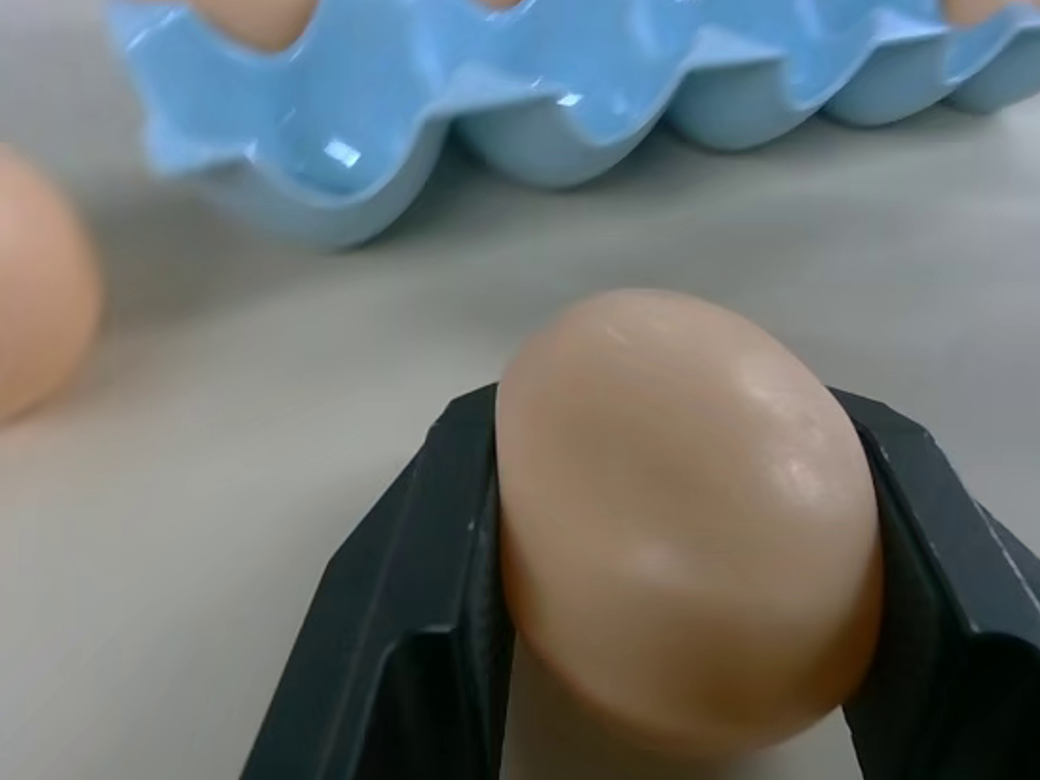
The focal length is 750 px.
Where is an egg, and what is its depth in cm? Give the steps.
Location: (689, 509)
Endpoints: (676, 295), (704, 749)
Span in pixels = √((704 − 676)² + (749 − 295)²) = 455 px
Actual span ≈ 4.4 cm
Distance = focal length × actual span ÷ span in pixels = 750 × 4.4 ÷ 455 = 7.3 cm
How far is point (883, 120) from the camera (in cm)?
19.9
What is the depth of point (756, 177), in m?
0.187
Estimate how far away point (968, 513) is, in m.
0.067
